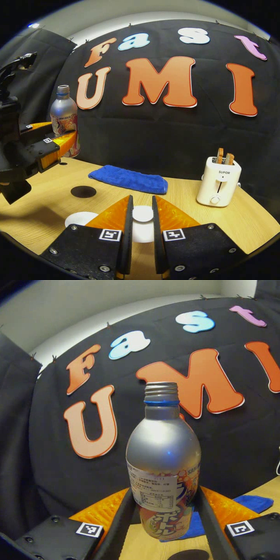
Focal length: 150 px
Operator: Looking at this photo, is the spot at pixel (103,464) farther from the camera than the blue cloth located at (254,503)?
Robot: Yes
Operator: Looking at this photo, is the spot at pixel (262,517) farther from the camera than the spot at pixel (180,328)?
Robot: No
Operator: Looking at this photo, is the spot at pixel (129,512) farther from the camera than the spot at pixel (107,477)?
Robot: No
